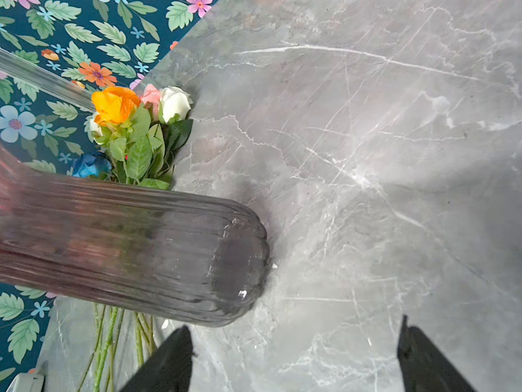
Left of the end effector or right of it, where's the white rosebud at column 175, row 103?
left
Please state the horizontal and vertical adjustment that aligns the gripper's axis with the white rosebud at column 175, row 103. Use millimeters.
left by 174, down by 37
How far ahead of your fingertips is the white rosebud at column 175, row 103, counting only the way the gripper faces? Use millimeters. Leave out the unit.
396
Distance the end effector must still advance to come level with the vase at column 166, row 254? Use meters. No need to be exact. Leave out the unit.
0.11
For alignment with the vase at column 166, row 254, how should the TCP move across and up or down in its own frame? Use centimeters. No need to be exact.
left by 9, down by 6
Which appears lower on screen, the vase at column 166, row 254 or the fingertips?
the fingertips
